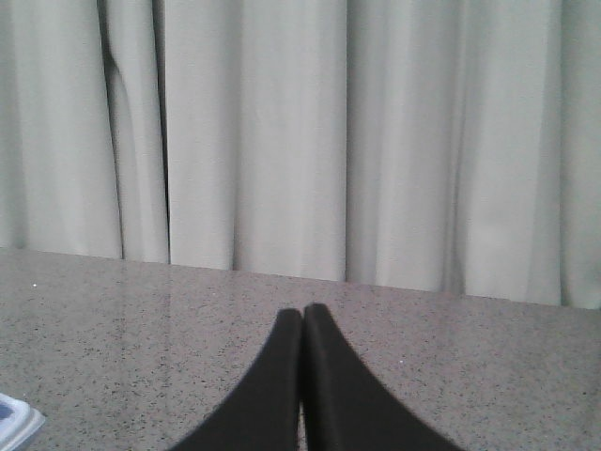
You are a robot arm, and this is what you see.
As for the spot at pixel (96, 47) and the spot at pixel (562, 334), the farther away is the spot at pixel (96, 47).
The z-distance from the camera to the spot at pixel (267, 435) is 6 cm.
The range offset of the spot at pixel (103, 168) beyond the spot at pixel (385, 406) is 61 cm.
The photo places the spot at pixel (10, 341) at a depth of 46 cm.
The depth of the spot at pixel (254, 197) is 68 cm.
